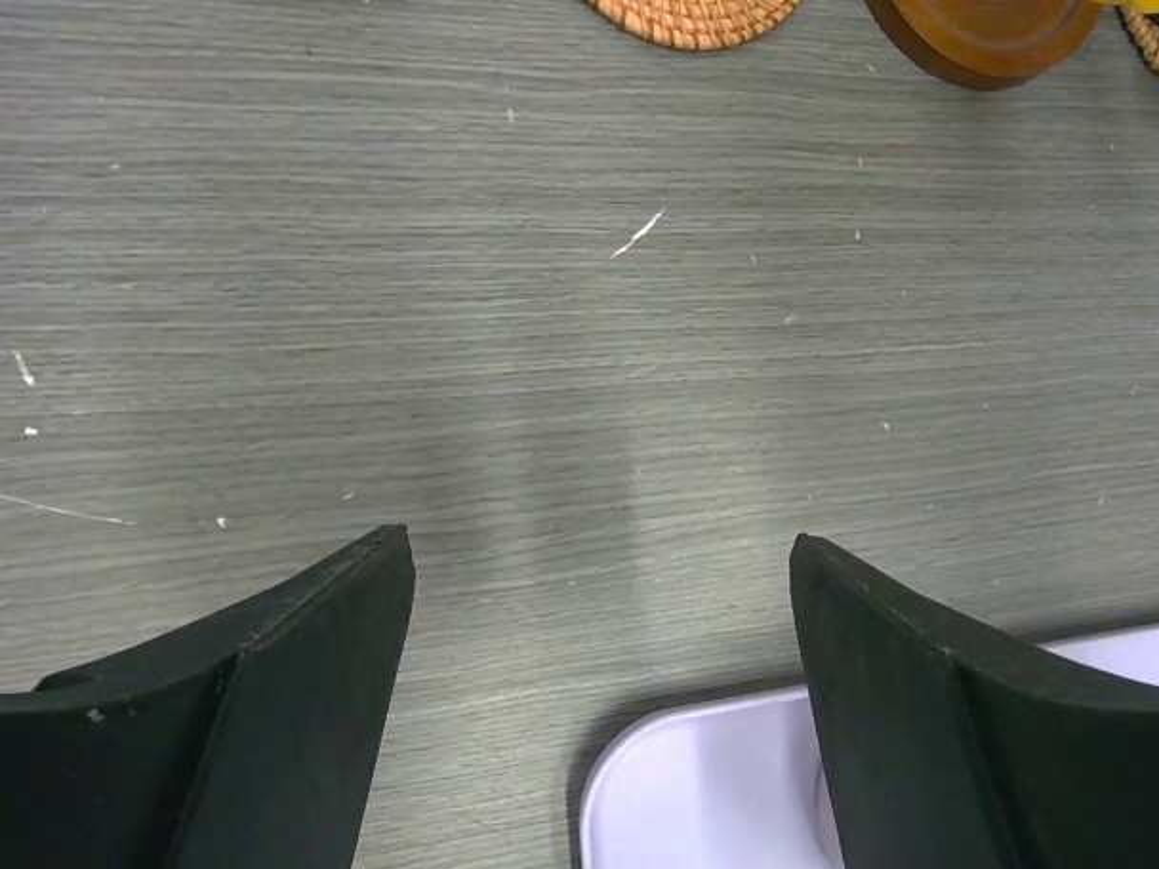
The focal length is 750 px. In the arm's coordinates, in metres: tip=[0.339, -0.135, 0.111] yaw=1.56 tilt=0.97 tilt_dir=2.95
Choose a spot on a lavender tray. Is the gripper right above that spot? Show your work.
Lavender tray: pixel (706, 810)
Going straight down, the gripper lands at: (527, 532)
Error right in the image: about 0.062 m
Error up in the image: about -0.094 m
Image right, in the arm's axes = (cos(yaw), sin(yaw)) = (cos(1.56), sin(1.56)) = (0.011, 1.000)
Image up, in the arm's axes = (-sin(yaw), cos(yaw)) = (-1.000, 0.011)
Move = error right * image right + error up * image up = 0.062 * (0.011, 1.000) + (-0.094) * (-1.000, 0.011) = (0.095, 0.061) m
New position = tip + move = (0.339, -0.135) + (0.095, 0.061) = (0.434, -0.074) m
Length of the move = sqrt(0.095^2 + 0.061^2) = 0.113 m
Lined up (within 0.02 m)? 0.113 >= 0.02, so no
